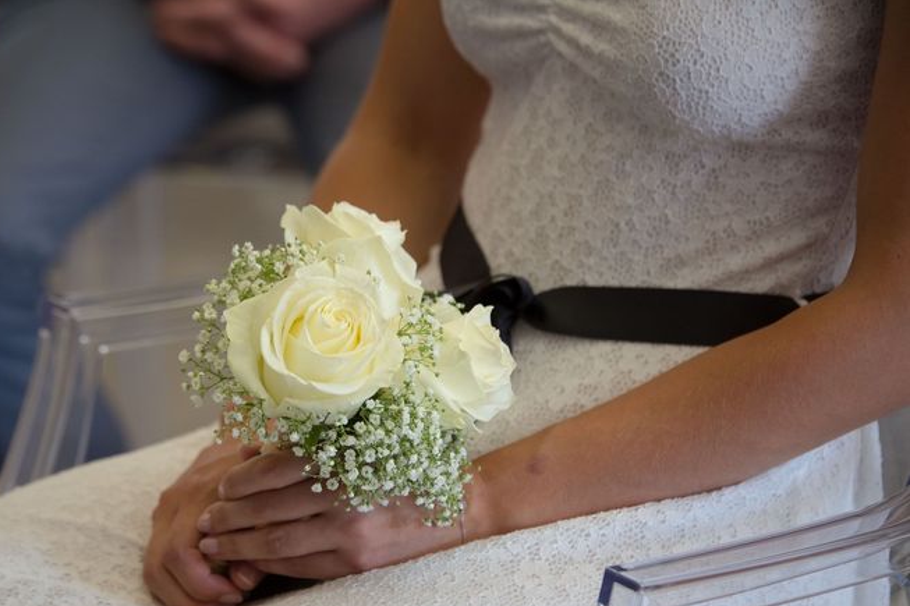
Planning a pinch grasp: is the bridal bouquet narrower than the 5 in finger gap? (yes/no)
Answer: no
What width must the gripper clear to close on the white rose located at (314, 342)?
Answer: approx. 3.6 in
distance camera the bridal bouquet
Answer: approx. 44.2 in
